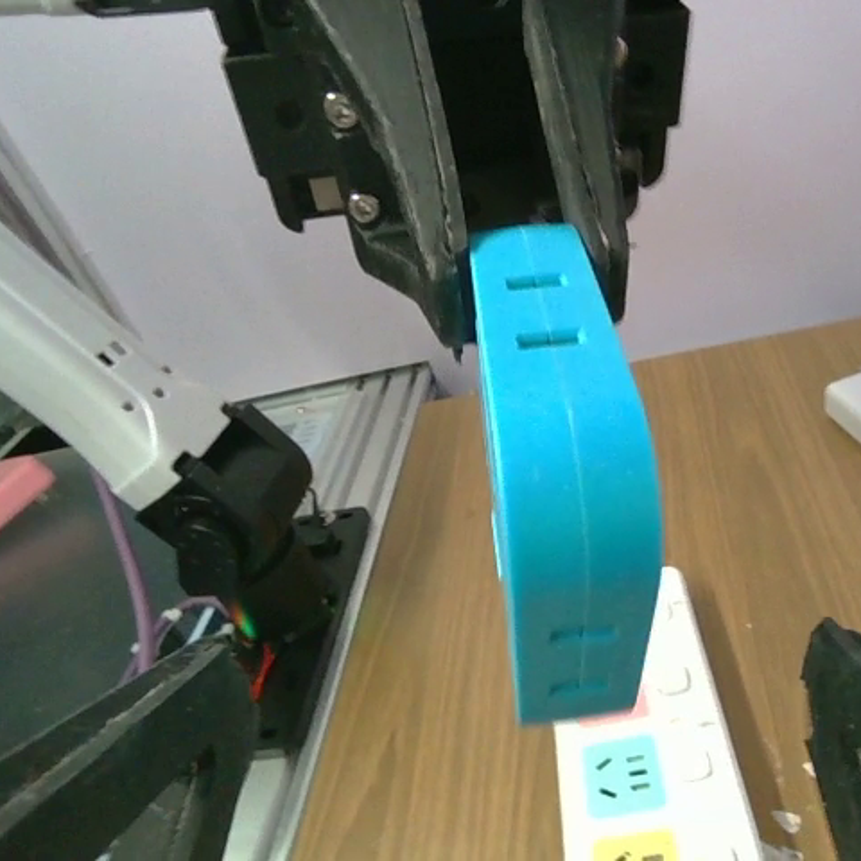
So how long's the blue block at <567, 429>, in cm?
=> 7.0 centimetres
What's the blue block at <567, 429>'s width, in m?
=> 0.017 metres
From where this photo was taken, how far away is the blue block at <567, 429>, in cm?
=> 7.4 centimetres
